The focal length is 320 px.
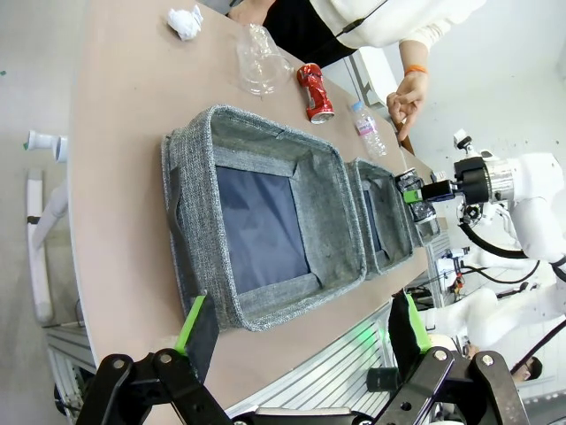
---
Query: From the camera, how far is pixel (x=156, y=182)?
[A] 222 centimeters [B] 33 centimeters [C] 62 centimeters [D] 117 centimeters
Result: B
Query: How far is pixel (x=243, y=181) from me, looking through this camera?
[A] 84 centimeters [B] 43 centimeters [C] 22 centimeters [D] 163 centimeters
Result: B
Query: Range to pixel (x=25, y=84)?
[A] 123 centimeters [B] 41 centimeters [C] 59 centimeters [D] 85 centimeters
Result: D
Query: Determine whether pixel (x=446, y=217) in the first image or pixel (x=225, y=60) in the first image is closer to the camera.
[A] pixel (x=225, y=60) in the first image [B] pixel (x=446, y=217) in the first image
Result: A
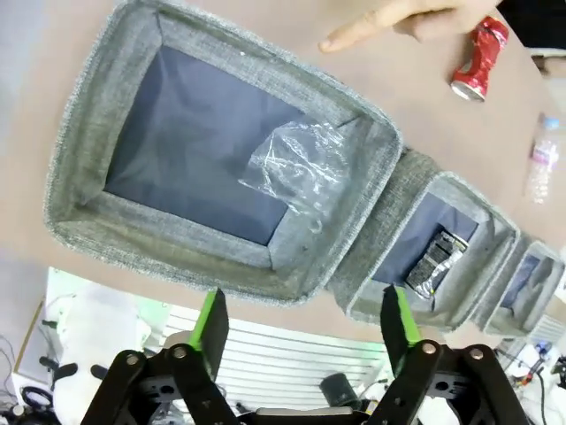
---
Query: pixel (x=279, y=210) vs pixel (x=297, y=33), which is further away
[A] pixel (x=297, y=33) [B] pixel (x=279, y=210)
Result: B
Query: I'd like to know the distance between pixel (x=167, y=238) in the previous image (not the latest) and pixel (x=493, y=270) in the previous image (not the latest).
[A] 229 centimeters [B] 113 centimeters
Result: A
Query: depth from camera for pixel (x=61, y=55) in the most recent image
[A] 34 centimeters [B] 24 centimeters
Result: B
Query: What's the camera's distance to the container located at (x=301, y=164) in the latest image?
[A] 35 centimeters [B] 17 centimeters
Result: A
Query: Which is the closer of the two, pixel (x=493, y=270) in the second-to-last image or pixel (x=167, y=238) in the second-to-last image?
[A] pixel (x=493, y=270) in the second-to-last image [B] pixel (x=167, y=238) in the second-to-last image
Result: B
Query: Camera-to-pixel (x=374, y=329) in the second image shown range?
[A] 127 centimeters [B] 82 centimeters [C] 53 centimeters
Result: C
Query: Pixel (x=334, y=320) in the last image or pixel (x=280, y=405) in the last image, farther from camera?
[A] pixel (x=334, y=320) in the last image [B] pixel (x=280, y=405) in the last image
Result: B
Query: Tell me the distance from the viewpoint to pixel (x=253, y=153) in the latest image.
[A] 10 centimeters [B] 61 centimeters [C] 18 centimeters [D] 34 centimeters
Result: D
